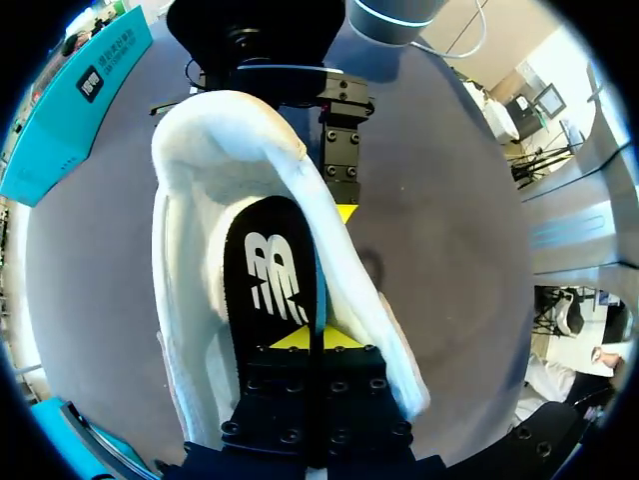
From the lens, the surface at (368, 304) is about 7.7 cm away.
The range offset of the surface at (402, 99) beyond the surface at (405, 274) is 3.5 cm.
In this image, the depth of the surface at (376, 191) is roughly 17.6 cm.
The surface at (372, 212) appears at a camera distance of 17.2 cm.
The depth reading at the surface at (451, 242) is 18.1 cm.
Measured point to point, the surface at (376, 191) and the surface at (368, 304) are 12.5 cm apart.
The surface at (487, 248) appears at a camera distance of 18.8 cm.
